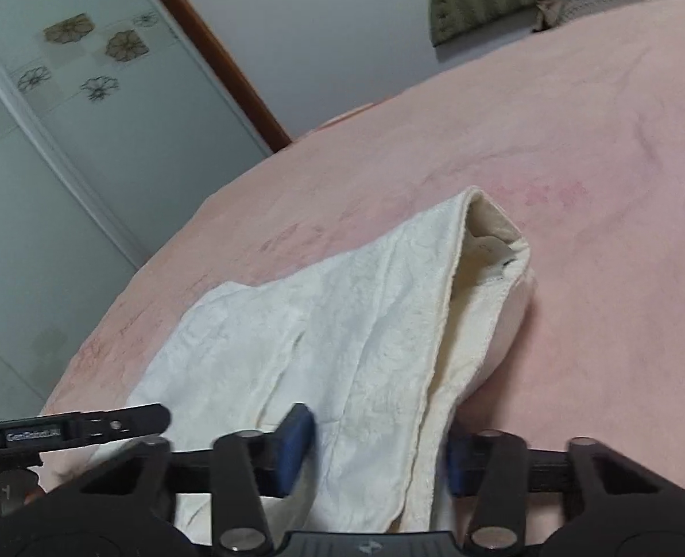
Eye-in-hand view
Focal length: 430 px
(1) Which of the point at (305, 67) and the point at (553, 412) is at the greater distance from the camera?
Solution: The point at (305, 67)
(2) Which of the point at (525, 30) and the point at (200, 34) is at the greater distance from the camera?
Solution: The point at (200, 34)
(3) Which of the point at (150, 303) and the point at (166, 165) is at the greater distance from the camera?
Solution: The point at (166, 165)
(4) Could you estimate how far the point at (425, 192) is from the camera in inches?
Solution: About 12.5 inches
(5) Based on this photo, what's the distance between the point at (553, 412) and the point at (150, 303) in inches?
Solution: About 22.7 inches
